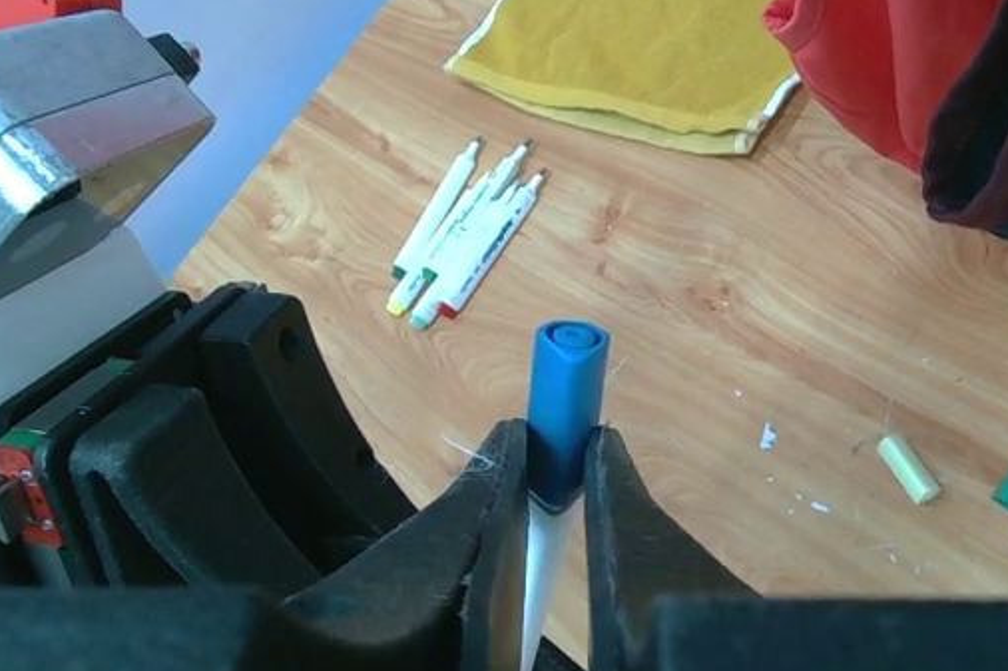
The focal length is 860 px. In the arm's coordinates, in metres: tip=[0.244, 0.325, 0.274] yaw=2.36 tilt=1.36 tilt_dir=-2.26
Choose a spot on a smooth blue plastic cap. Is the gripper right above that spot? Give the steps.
Smooth blue plastic cap: at (570, 343)
Where the gripper would land: (561, 450)
Offset right in the image ≈ 0.009 m
Offset up in the image ≈ 0.011 m
Image right, in the arm's axes = (cos(yaw), sin(yaw)) = (cos(2.36), sin(2.36)) = (-0.710, 0.704)
Image up, in the arm's axes = (-sin(yaw), cos(yaw)) = (-0.704, -0.710)
Move = offset right × image right + offset up × image up = 0.009 × (-0.710, 0.704) + 0.011 × (-0.704, -0.710) = (-0.014, -0.001) m
Target = tip + move = (0.244, 0.325) + (-0.014, -0.001) = (0.230, 0.324) m
Distance to move = √((-0.014)² + (-0.001)²) = 0.014 m
Lined up (within 0.02 m)? 0.014 < 0.02, so yes
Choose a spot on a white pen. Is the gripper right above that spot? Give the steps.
White pen: at (437, 212)
Where the gripper would land: (561, 450)
Offset right in the image ≈ -0.221 m
Offset up in the image ≈ 0.278 m
Image right, in the arm's axes = (cos(yaw), sin(yaw)) = (cos(2.36), sin(2.36)) = (-0.710, 0.704)
Image up, in the arm's axes = (-sin(yaw), cos(yaw)) = (-0.704, -0.710)
Move = offset right × image right + offset up × image up = -0.221 × (-0.710, 0.704) + 0.278 × (-0.704, -0.710) = (-0.039, -0.353) m
Target = tip + move = (0.244, 0.325) + (-0.039, -0.353) = (0.205, -0.028) m
Distance to move = √((-0.039)² + (-0.353)²) = 0.355 m
Lined up (within 0.02 m)? 0.355 ≥ 0.02, so no
